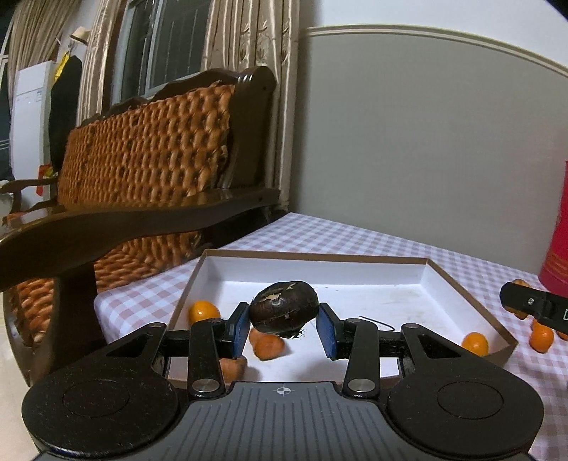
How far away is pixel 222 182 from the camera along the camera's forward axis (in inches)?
23.91

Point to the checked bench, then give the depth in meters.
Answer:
(319, 230), 0.597 meters

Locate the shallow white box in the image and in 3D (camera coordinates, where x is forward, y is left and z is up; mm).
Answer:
(440,279), at (330, -223, -50)

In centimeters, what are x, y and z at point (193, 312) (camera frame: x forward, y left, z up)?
(24.5, 8.9, -6.6)

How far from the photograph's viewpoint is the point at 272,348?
22.3 centimetres

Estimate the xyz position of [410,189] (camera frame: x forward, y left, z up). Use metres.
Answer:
(0.589, -0.310, 0.136)

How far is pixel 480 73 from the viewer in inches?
15.75

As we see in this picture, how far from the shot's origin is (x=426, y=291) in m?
0.356

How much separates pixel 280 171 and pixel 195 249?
30.6 cm

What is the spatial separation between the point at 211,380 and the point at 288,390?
0.070 ft

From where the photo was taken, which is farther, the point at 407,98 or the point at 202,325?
the point at 407,98

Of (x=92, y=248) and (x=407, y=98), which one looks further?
(x=407, y=98)

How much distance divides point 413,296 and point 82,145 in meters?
1.612

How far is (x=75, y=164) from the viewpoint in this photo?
111.1 centimetres

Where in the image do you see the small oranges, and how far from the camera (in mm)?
(203, 311), 247 mm

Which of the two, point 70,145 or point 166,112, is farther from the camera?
point 70,145

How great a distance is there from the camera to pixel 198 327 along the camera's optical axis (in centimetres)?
9.5

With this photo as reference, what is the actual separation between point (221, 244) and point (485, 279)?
0.574m

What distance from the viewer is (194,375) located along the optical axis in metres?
0.065

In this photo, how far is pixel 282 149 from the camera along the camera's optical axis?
26.80 inches
